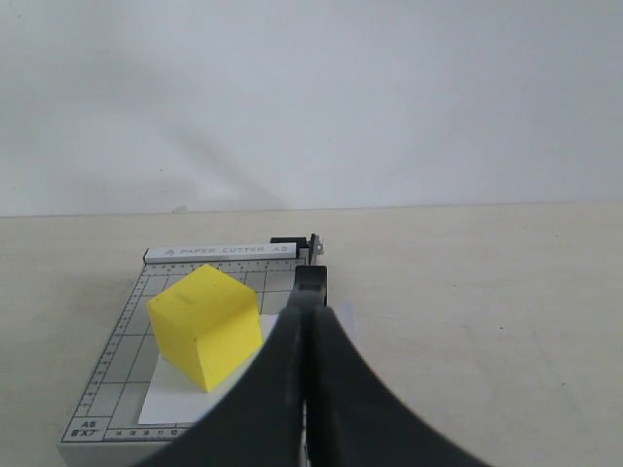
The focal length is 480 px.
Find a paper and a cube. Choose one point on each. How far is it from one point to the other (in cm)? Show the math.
Paper: pixel (173, 399), depth ~ 37.0 cm
Cube: pixel (204, 318), depth ~ 35.7 cm
Difference in the image plane ~ 6.9 cm
Depth difference = 37.0 - 35.7 = 1.3 cm
Distance = sqrt(difference in the image plane**2 + depth difference**2) = sqrt(6.9**2 + 1.3**2) = 7.0 cm
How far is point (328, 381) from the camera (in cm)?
8.4
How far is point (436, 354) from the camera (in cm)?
43.7
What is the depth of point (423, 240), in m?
0.578
